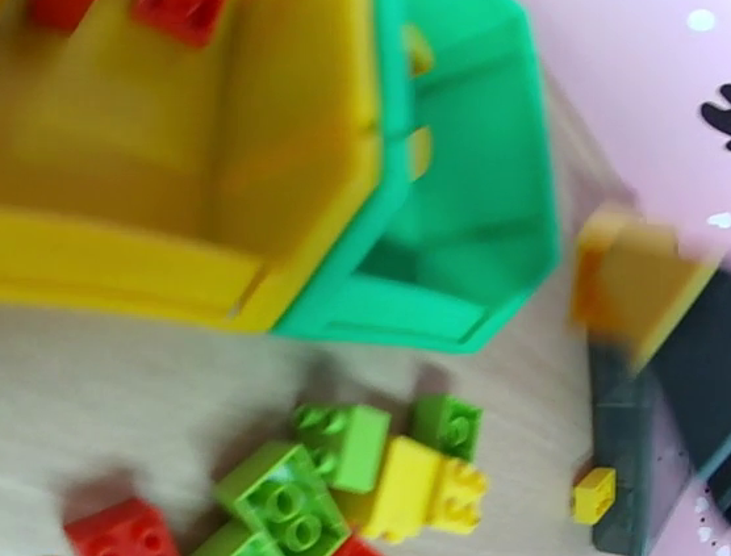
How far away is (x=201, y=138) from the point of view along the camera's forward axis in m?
0.20

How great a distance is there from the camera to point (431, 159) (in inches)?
11.32

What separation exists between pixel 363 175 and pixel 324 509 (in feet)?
0.41

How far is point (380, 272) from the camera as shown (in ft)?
0.87

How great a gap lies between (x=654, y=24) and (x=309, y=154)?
390 mm

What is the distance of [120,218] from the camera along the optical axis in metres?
0.18

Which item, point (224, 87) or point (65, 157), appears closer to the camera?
point (65, 157)

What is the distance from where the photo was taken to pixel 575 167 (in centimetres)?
46.9

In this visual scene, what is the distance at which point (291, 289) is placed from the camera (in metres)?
0.17

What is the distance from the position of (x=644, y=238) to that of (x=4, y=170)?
195mm

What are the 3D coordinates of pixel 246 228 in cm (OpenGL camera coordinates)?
(-3.9, 1.7, -18.1)

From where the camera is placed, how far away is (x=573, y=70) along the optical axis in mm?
461

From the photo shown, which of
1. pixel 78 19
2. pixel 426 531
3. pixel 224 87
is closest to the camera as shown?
pixel 78 19

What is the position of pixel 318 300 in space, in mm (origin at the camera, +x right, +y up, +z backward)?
(-15, -7, -178)

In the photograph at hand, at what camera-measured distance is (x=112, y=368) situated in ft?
0.56

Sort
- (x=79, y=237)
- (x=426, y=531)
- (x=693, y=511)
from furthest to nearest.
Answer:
(x=693, y=511) → (x=426, y=531) → (x=79, y=237)

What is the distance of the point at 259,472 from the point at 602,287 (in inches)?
5.07

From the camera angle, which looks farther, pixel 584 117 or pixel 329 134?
pixel 584 117

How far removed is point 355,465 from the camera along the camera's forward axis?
0.20 meters

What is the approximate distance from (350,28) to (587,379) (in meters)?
0.37

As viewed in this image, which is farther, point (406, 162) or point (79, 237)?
point (406, 162)

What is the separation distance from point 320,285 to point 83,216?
83mm

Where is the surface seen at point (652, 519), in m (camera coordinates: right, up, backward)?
(0.261, -0.204, -0.403)
